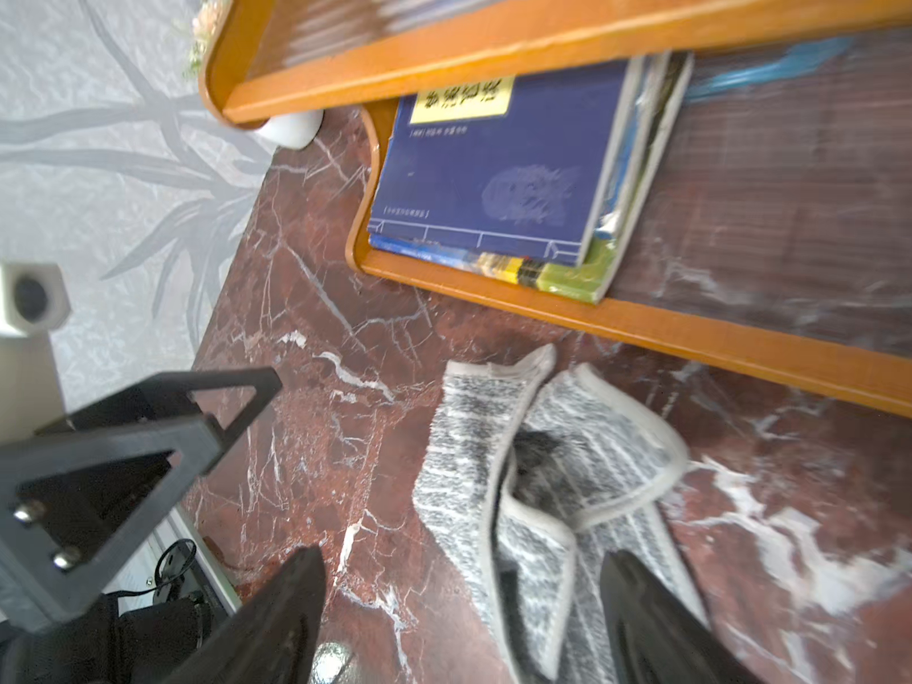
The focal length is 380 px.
Operator: Along the tool's pointing axis, how far past the tip is the cloth near <541, 473>?
Robot: about 10.4 cm
Operator: Relative to my fingertips, how far to the side is the cloth near <541, 473>?
Robot: right 4.5 cm
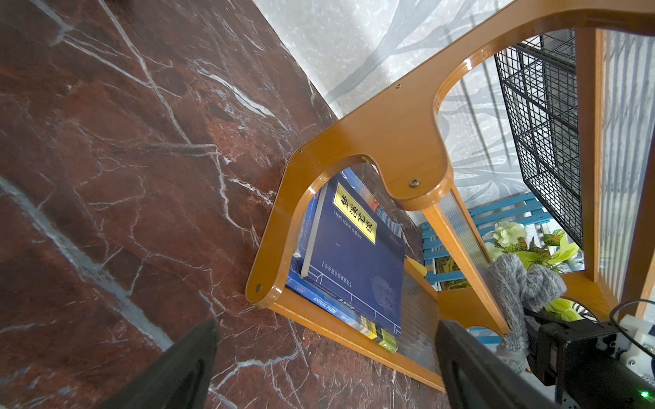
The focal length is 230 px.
Operator: Along the tool's pointing axis, how far past the tip is the dark blue book near <353, 261>?
Robot: about 14.2 cm
Operator: Relative to my fingertips, how far to the side is the dark blue book near <353, 261>?
Robot: right 3.1 cm
